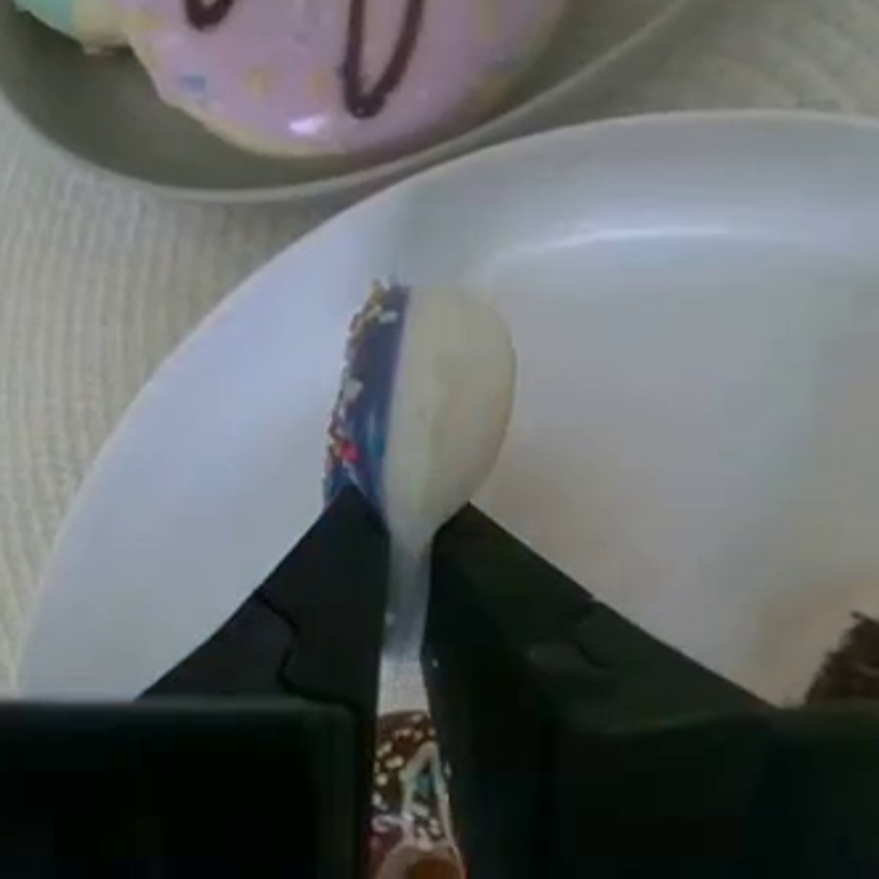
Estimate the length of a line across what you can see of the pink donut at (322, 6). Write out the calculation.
Physical size: about 6.8 cm
Edge pixels: (128, 43), (545, 43)
Size in pixels = 545 - 128 = 417 px
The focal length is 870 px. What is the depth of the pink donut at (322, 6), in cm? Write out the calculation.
Depth = focal length * physical size / size in pixels = 870 * 6.8 / 417 = 14.2 cm
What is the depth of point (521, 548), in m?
0.09
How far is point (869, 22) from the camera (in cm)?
13.4
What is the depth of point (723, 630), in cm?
11.8
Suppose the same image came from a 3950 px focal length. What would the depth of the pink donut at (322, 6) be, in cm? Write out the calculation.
Depth = focal length * physical size / size in pixels = 3950 * 6.8 / 417 = 64.4 cm
